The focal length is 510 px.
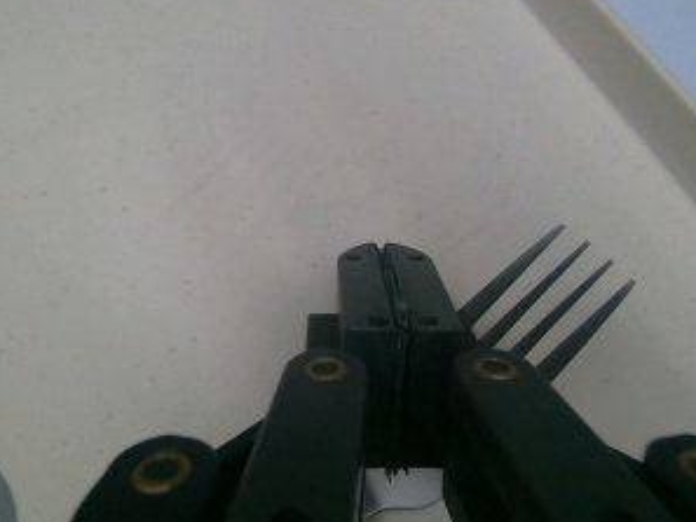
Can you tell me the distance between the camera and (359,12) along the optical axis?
5.83 inches

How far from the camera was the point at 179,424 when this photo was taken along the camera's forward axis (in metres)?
0.109

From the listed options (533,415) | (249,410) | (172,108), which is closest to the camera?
(533,415)

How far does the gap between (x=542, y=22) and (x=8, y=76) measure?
0.150 meters

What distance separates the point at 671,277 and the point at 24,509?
0.499 ft

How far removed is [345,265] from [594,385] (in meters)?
0.065

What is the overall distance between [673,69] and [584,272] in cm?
7.5

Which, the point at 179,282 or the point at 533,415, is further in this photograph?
the point at 179,282

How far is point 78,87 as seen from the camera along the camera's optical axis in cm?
13.6

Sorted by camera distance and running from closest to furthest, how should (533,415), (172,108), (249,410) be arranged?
(533,415) < (249,410) < (172,108)

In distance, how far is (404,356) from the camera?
7.6 cm

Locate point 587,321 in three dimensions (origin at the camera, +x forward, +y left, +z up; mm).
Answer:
(120, -56, -14)

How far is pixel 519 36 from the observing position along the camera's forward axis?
146mm

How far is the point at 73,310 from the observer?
0.116m

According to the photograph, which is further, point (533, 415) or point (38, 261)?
point (38, 261)

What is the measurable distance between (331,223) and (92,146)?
0.216 ft

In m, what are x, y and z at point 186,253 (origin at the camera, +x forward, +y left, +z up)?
(0.121, 0.039, 0.002)

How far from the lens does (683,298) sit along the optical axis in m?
0.122

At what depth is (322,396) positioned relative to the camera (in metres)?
0.064

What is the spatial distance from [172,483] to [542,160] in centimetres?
11.7

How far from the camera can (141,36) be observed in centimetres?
14.2

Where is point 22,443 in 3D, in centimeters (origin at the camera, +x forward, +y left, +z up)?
(10.6, 6.9, -3.9)
